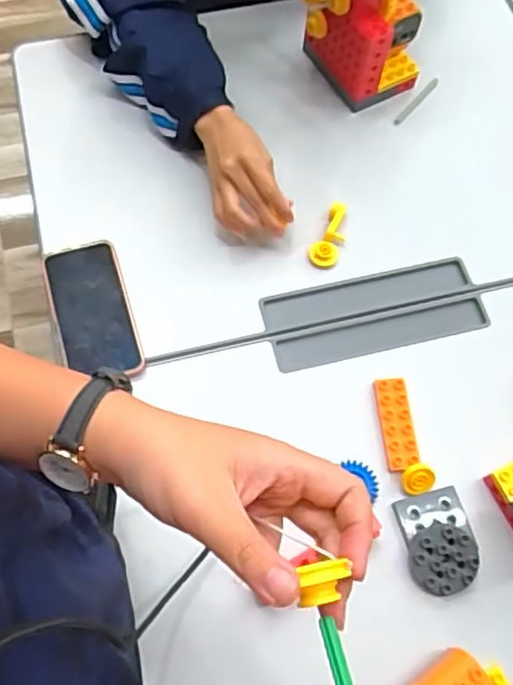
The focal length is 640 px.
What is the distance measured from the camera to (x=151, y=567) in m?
0.591

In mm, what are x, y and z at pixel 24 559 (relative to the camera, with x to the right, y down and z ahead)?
(-110, 103, 299)

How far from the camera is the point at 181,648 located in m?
0.577

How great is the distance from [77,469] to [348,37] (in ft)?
1.973

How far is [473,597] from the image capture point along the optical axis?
59.7 cm

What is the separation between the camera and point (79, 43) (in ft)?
2.716

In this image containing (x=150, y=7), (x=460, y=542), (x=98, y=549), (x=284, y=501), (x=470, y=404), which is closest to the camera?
(x=284, y=501)

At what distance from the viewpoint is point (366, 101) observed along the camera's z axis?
784 mm

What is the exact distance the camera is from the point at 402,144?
0.797 metres

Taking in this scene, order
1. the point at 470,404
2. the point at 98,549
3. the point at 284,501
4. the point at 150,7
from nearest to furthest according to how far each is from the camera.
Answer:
the point at 284,501 < the point at 98,549 < the point at 470,404 < the point at 150,7

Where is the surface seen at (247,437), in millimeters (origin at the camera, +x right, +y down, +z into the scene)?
(-4, 45, 299)

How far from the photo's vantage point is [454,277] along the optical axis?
2.349ft

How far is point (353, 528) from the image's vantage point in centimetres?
28.5

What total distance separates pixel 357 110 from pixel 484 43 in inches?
6.86

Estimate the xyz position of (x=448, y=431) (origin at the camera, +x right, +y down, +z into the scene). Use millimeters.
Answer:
(195, 91, 657)

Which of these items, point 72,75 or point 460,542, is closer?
point 460,542

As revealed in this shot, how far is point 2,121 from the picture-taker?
4.945ft

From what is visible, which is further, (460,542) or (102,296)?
(102,296)

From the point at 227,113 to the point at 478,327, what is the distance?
0.359 m

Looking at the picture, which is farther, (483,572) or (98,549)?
(483,572)

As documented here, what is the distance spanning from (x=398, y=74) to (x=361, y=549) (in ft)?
2.166

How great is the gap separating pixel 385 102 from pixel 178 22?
26.9cm

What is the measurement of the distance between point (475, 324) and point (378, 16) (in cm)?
34.5
